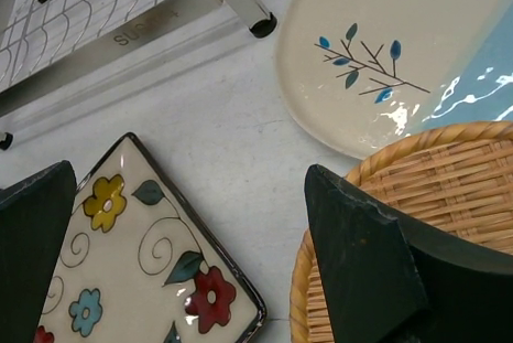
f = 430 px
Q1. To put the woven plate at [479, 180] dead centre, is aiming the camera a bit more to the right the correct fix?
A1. yes

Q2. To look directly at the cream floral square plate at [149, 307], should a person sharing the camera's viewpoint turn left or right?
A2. left

